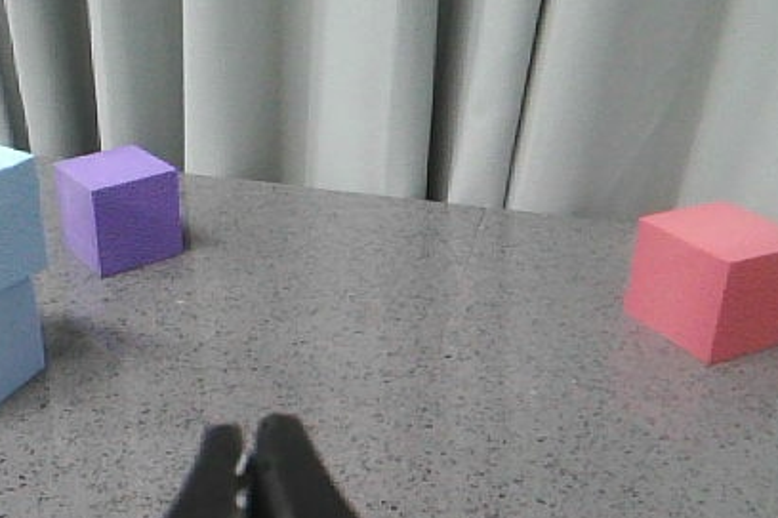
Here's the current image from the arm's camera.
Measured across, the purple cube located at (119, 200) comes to eight centimetres.
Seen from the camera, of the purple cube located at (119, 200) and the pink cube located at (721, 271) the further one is the purple cube.
